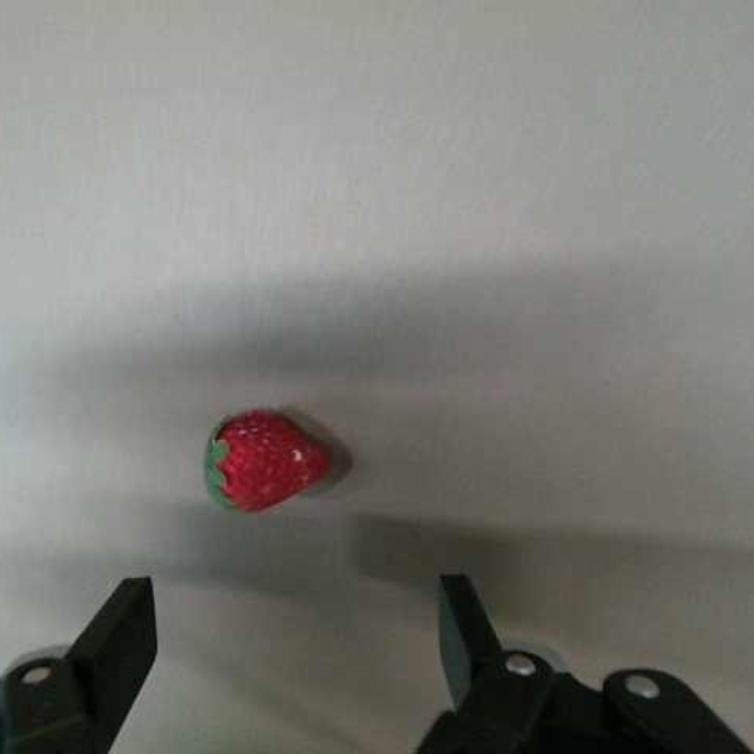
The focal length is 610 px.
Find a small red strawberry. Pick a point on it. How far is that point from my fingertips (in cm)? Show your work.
Where the fingertips would meet: pixel (296, 600), depth ≈ 16.4 cm
Small red strawberry: pixel (261, 462), depth ≈ 18.8 cm
Ahead = object depth - fingertip depth = 18.8 - 16.4 = 2.4 cm
Right of the fingertips ≈ -1.2 cm
Down from the fingertips ≈ -3.4 cm
Straight-line distance = sqrt(ahead^2 + right^2 + down^2) = sqrt(2.4^2 + (-1.2)^2 + (-3.4)^2) = 4.3 cm
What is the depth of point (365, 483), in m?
0.194
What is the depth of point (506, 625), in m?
0.181
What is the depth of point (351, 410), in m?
0.191
